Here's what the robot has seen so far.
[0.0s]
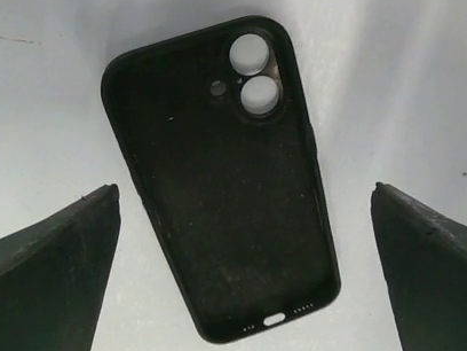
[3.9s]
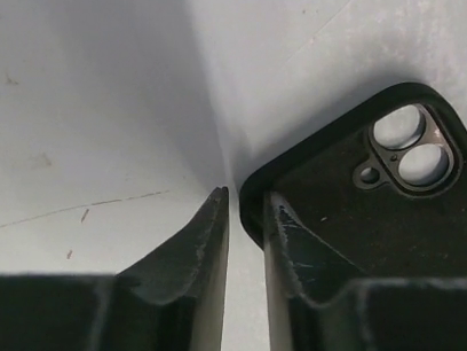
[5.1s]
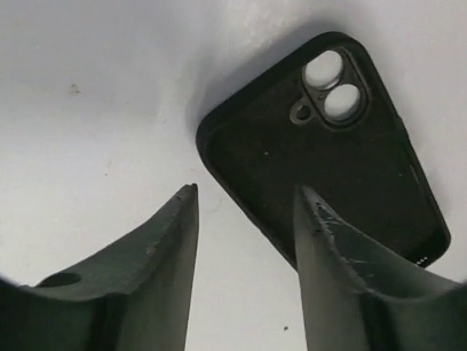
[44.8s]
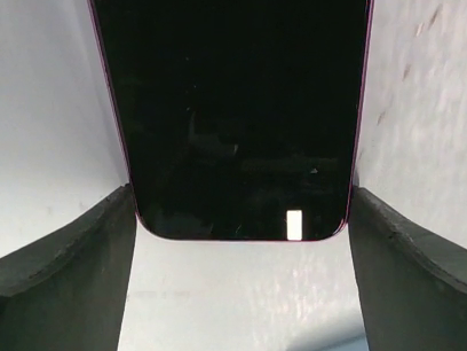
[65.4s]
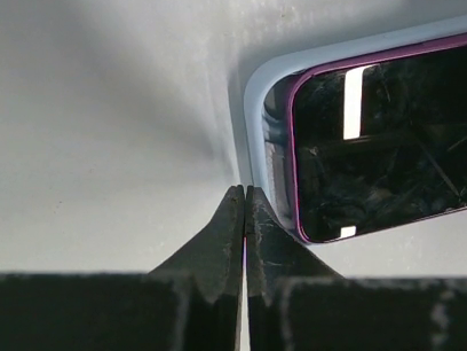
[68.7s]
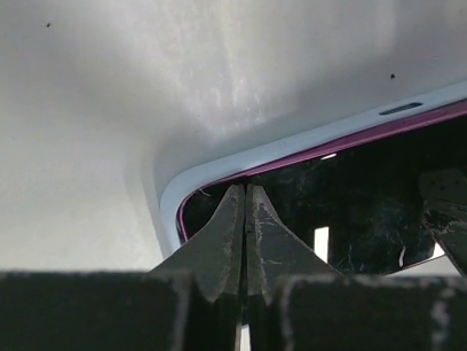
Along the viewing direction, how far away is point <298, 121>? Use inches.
6.4
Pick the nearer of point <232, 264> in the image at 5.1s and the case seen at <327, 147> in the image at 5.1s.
case seen at <327, 147> in the image at 5.1s
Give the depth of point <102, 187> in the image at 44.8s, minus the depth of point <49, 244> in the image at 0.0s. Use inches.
2.3
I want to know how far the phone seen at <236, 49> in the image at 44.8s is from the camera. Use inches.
4.4
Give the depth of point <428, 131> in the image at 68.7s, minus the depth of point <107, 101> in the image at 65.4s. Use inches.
1.2
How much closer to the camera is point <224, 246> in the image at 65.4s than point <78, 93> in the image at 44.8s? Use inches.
1.7
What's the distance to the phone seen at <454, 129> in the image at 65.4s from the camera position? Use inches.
5.9
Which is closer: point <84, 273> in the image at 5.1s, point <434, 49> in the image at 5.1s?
point <84, 273> in the image at 5.1s
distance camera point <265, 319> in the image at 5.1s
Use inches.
9.8
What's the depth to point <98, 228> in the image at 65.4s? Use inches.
6.1
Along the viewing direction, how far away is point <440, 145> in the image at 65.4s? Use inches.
6.0
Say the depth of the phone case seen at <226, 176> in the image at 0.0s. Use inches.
7.7
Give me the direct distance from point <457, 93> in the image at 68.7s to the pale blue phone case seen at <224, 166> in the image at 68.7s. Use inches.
4.0
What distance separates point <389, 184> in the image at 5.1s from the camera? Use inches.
8.1
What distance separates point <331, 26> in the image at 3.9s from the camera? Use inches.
4.8
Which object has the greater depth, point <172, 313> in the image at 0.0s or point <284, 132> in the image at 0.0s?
point <172, 313> in the image at 0.0s
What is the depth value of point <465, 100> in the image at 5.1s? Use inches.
7.8
